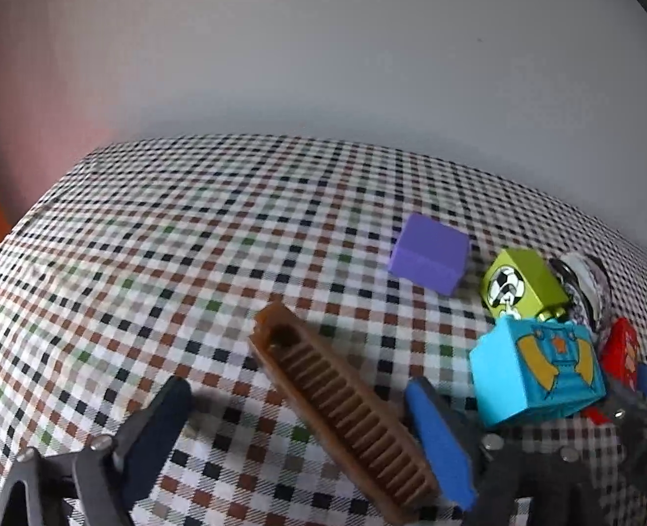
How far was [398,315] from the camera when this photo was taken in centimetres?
13.8

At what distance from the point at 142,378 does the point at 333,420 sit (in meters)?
0.081

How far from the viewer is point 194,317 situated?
0.128 meters

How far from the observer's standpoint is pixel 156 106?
0.266m

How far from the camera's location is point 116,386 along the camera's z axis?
0.324 ft

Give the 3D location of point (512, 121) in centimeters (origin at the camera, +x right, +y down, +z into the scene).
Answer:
(18.4, -14.3, 22.9)

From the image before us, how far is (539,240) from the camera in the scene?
7.86 inches

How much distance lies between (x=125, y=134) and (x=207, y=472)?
1.232 ft

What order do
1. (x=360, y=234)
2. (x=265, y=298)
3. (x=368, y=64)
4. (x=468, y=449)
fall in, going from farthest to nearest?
(x=368, y=64)
(x=360, y=234)
(x=265, y=298)
(x=468, y=449)

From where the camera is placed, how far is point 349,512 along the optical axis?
77mm

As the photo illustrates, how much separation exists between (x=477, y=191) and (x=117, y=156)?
0.354m

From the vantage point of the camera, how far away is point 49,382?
9.1 centimetres

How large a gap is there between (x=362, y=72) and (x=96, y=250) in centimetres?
25.4

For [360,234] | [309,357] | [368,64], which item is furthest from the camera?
[368,64]

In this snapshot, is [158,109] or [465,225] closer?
[465,225]

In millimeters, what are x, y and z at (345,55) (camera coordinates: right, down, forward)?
(23, -185, 222)

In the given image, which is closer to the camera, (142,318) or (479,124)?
(142,318)

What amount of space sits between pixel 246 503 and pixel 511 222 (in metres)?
0.251

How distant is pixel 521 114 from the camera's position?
220 millimetres

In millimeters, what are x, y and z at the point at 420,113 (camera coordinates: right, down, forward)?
(92, -143, 250)

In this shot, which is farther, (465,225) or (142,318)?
(465,225)

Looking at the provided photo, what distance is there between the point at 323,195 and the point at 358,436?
0.510 ft

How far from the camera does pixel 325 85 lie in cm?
24.5
